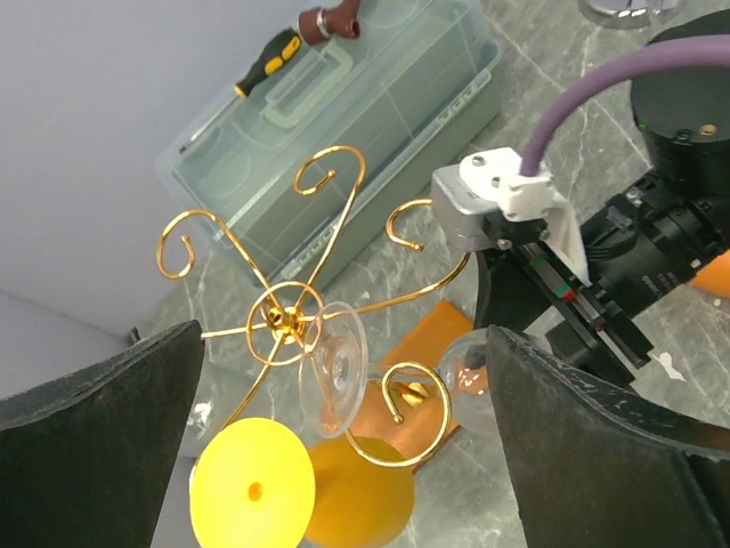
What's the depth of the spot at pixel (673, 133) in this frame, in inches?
7.4 in or so.
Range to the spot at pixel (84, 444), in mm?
87 mm, roughly.
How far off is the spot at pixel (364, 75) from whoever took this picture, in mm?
Somewhere near 531 mm.
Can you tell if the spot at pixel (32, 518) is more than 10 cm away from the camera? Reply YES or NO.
NO.
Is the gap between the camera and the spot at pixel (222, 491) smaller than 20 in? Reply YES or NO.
YES.
